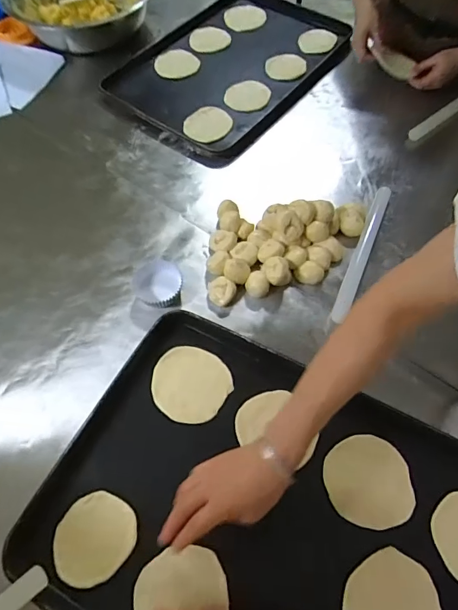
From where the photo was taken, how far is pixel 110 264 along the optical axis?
0.773 m

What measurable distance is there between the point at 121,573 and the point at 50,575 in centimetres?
8.1

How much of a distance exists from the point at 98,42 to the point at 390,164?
775 millimetres

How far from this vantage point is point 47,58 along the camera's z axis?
1033 millimetres

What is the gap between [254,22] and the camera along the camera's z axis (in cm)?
116.8

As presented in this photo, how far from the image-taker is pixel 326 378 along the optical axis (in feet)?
1.531

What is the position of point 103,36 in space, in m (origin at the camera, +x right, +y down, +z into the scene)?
(-0.311, -0.668, 1.036)

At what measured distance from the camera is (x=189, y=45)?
1077 mm

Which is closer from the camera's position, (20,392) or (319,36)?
(20,392)

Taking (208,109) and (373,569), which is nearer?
(373,569)

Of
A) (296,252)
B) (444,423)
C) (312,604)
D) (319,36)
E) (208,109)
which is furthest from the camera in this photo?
(319,36)

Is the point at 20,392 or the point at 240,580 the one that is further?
the point at 20,392

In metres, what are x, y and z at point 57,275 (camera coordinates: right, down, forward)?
(-0.307, -0.054, 0.763)

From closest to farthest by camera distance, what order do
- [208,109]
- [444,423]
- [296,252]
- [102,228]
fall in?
[444,423] < [296,252] < [102,228] < [208,109]

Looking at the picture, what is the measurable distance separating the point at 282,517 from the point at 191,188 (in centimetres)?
62.1

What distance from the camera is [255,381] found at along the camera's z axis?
621 mm

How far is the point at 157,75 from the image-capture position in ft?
3.410

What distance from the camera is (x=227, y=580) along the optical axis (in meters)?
0.515

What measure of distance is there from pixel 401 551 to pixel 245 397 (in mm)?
268

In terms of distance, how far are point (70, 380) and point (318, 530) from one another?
42.8cm

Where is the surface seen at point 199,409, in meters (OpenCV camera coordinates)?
(-0.041, 0.149, 0.612)

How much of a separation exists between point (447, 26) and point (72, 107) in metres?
0.928

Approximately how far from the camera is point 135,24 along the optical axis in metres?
1.082
